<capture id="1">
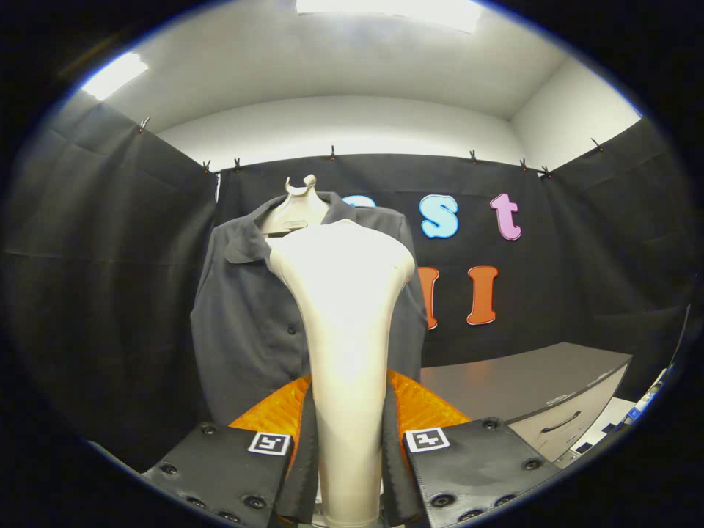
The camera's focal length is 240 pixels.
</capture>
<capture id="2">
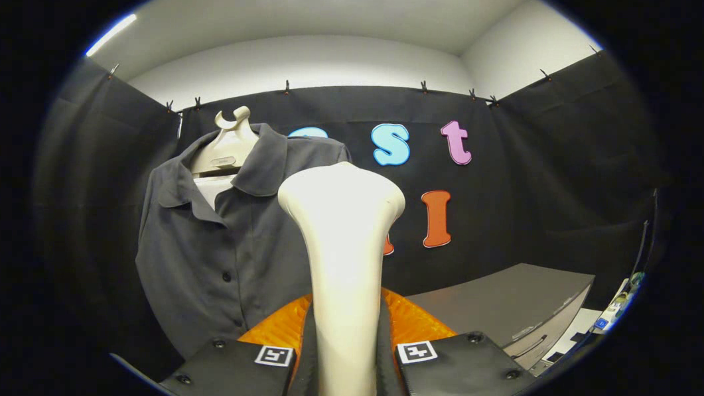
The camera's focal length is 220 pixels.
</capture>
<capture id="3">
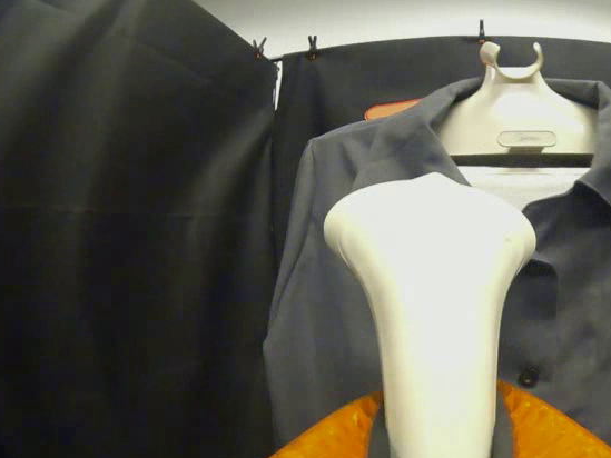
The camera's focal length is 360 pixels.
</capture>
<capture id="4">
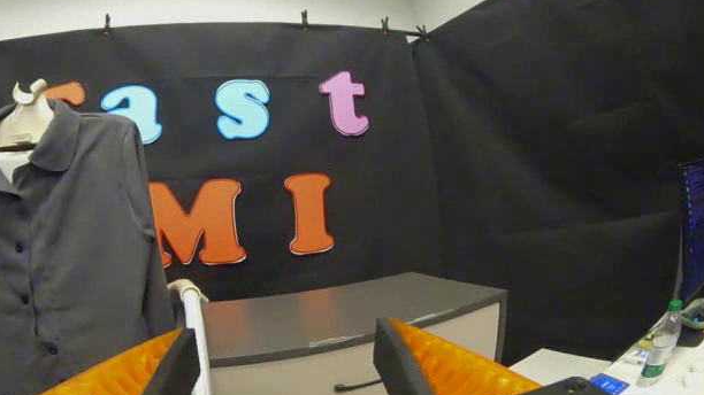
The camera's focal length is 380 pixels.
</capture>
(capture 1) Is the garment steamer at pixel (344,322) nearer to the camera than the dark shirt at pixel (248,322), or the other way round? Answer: Of the dark shirt at pixel (248,322) and the garment steamer at pixel (344,322), nearest the camera position is the garment steamer.
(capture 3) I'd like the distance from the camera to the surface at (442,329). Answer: Along the camera's viewing axis, the surface at (442,329) is 4.2 inches out.
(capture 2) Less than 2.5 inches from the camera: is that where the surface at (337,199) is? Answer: no
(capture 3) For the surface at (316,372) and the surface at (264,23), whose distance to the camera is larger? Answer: Between the surface at (316,372) and the surface at (264,23), the object deeper in the scene is the surface at (264,23).
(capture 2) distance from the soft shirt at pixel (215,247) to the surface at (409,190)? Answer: The distance separating the soft shirt at pixel (215,247) and the surface at (409,190) is roughly 38.1 inches.
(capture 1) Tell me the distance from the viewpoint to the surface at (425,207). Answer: The surface at (425,207) is at a depth of 46.6 inches.
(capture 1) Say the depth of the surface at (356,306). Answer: Along the camera's viewing axis, the surface at (356,306) is 4.7 inches out.
